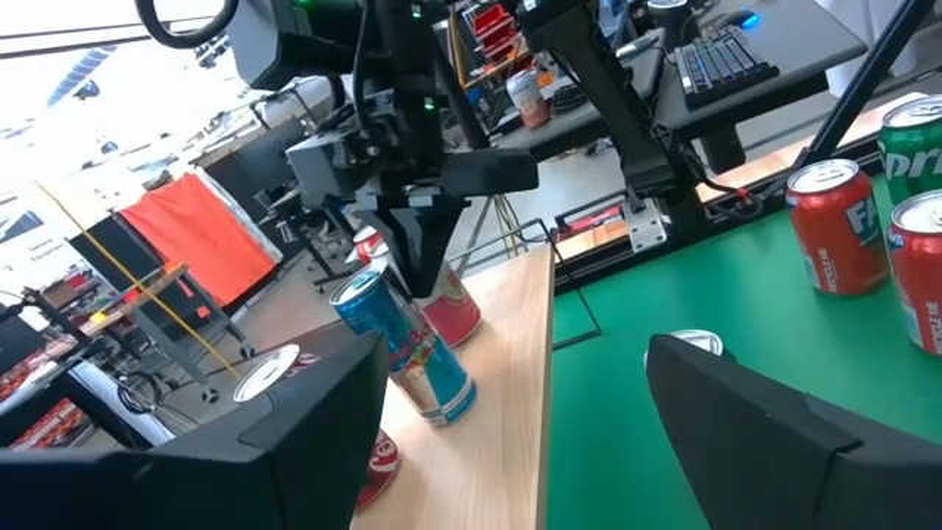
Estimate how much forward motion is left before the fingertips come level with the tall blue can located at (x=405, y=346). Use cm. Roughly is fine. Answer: 21 centimetres in the pointing direction.
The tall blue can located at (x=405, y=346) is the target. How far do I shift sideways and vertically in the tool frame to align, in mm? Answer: Move the gripper 61 millimetres to the left and 114 millimetres down.
